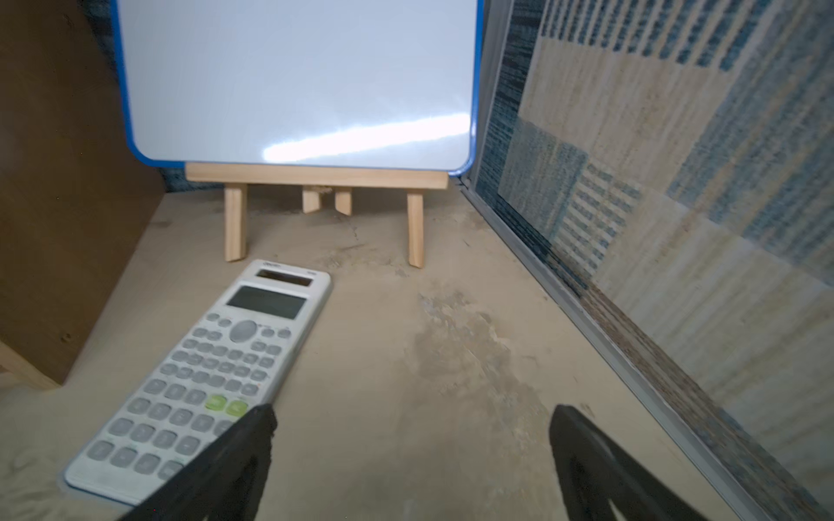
| distance, fingertips to the blue-framed whiteboard at 297,82 | 0.261 meters |
| the white keypad calculator at 203,374 distance (gripper tips) | 0.169 meters |
